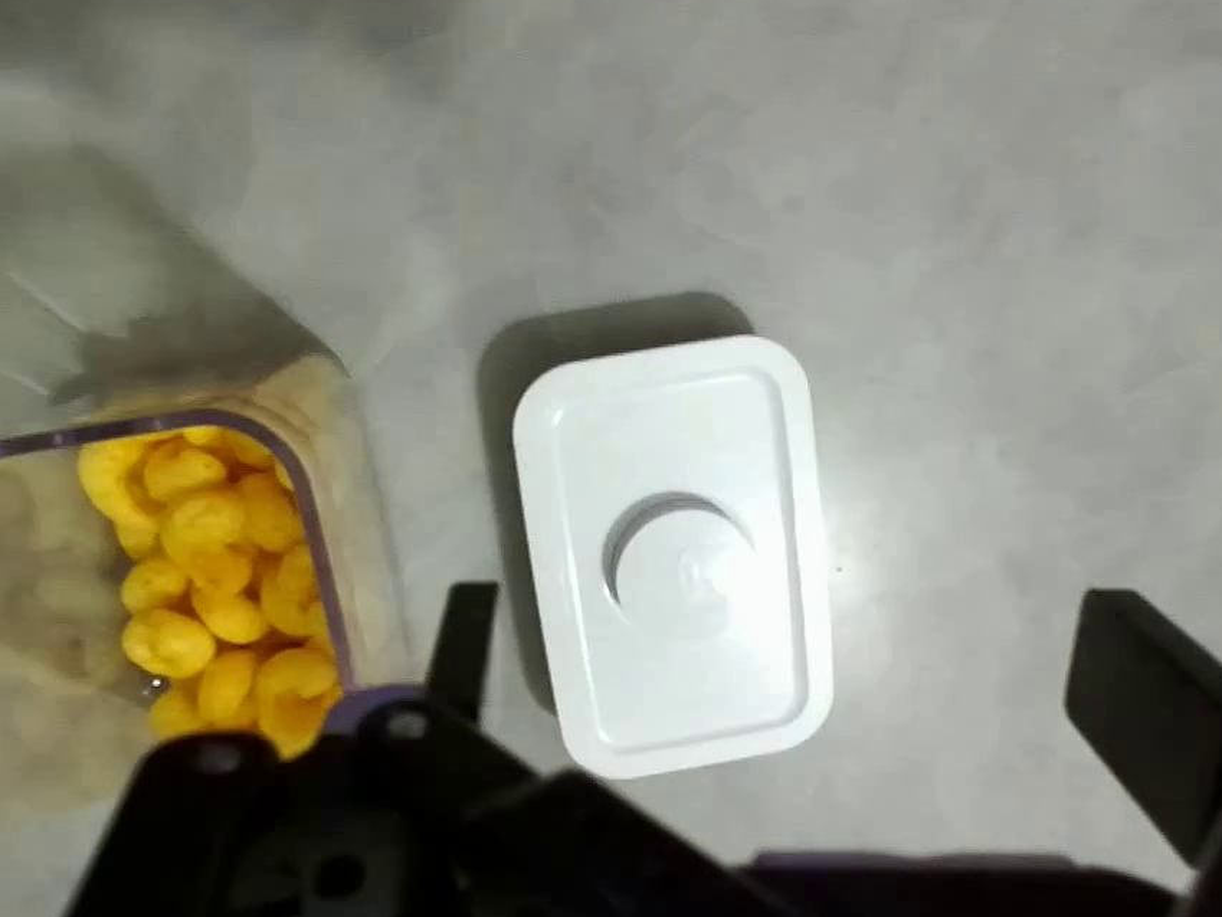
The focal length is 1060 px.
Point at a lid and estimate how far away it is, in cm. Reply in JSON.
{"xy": [685, 684], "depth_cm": 42.7}
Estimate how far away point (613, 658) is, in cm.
42.1
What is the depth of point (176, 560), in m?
0.340
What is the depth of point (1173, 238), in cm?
39.3
